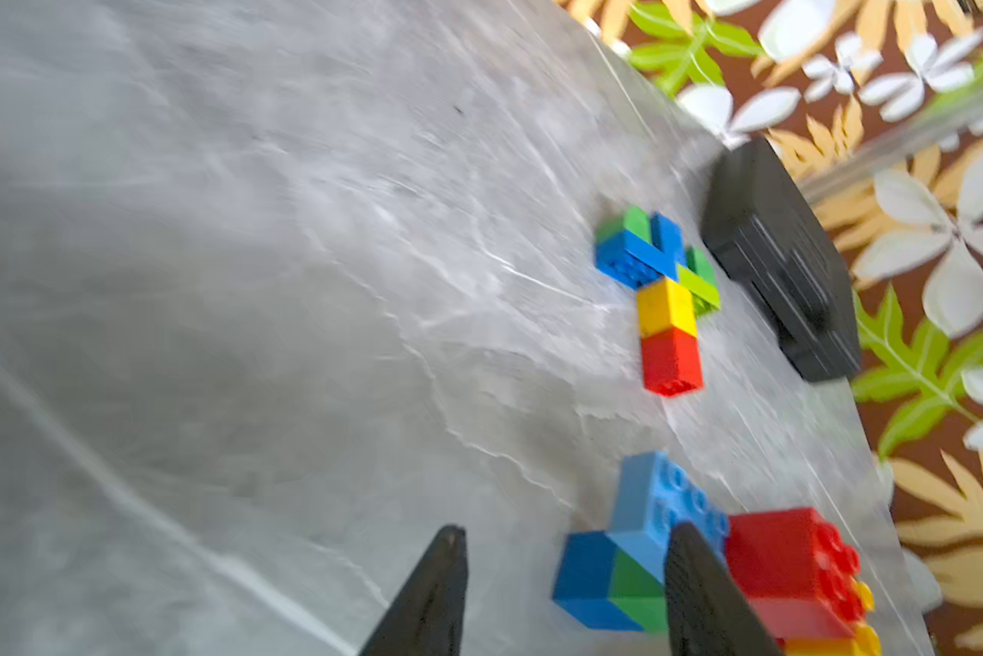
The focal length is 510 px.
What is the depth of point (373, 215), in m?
0.266
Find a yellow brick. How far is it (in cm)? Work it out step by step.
Pixel: (663, 300)
Edges: (639, 309), (694, 306)
Span in pixels = √((694 − 639)² + (309 − 306)²) = 55 px
True span ≈ 4.3 cm
Distance from the camera = focal length × true span / span in pixels = 510 × 4.3 / 55 = 39.9 cm
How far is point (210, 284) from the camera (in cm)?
20.1
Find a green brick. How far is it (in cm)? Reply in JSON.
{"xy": [638, 592], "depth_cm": 23.0}
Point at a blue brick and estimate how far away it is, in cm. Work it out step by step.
Pixel: (658, 500)
Edges: (626, 552), (694, 487)
Span in pixels = √((694 − 626)² + (552 − 487)²) = 94 px
True span ≈ 3.6 cm
Distance from the camera = focal length × true span / span in pixels = 510 × 3.6 / 94 = 19.5 cm
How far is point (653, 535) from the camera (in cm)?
18.7
